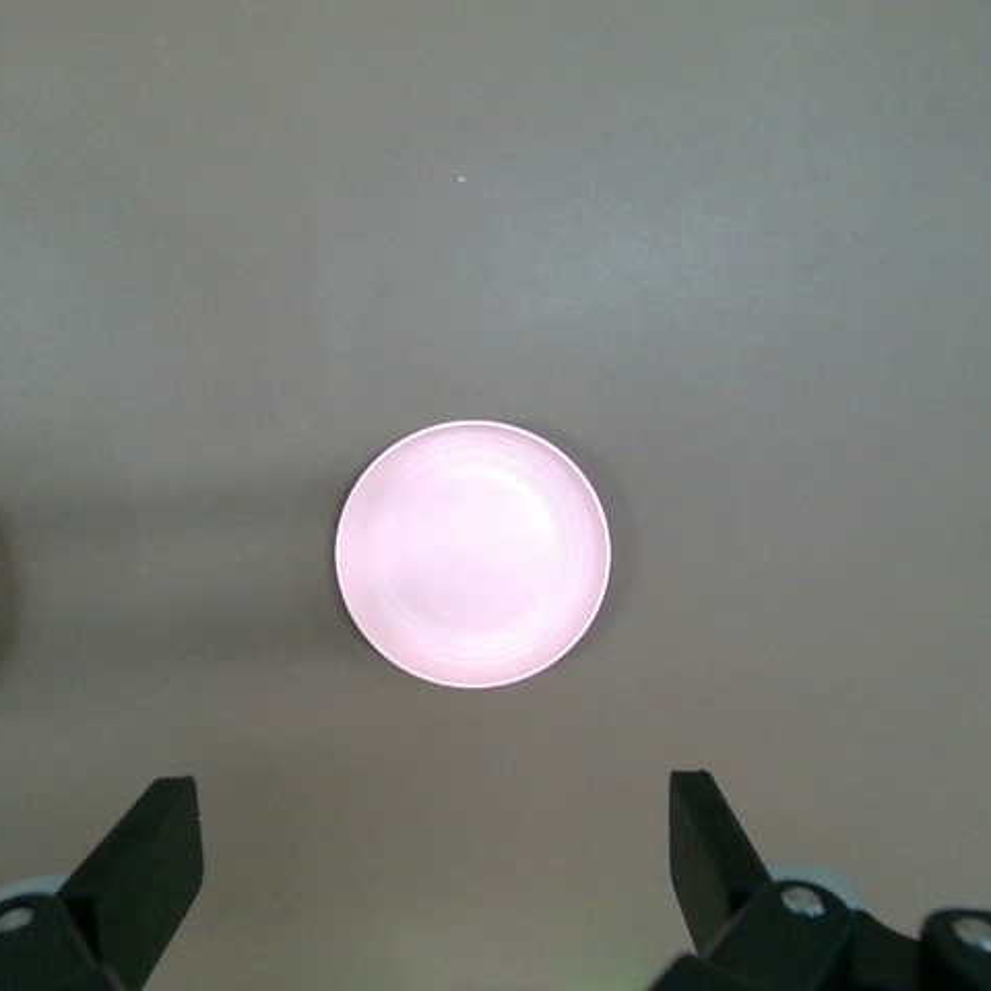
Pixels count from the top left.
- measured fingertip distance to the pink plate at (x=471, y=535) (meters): 0.424
